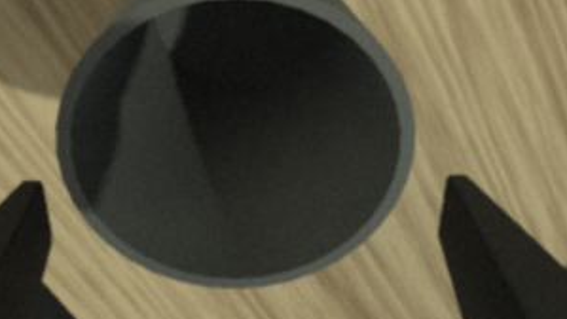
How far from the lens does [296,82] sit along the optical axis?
21.8 cm

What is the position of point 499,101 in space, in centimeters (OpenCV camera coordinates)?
(6.8, -1.8, 24.5)

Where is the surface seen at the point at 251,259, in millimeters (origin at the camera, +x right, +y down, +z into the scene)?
(-8, 23, 177)

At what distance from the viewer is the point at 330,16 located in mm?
140

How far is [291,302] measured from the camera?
28.7 cm

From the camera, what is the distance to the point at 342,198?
0.178 meters

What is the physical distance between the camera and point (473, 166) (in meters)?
0.258

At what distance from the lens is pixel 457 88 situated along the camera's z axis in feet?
0.792

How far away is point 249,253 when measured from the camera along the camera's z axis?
7.04 inches

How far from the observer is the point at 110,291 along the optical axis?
0.278 m

